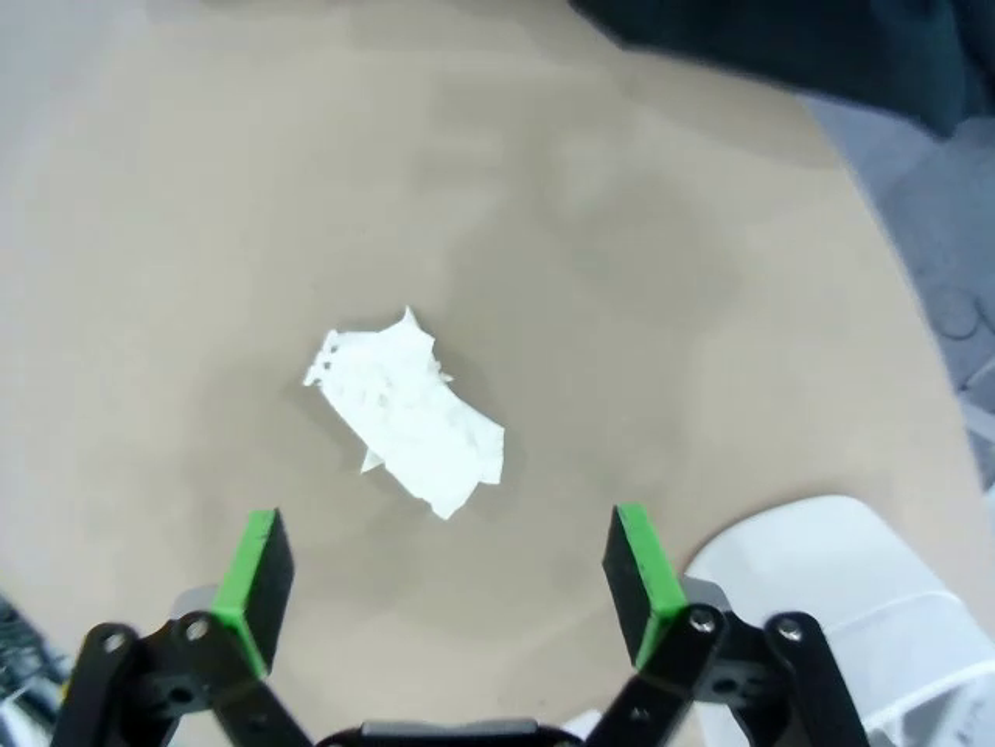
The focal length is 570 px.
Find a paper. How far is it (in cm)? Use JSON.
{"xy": [381, 380], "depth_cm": 21.5}
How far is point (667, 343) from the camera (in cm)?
23.3
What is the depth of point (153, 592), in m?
0.284
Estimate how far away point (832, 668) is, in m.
0.077
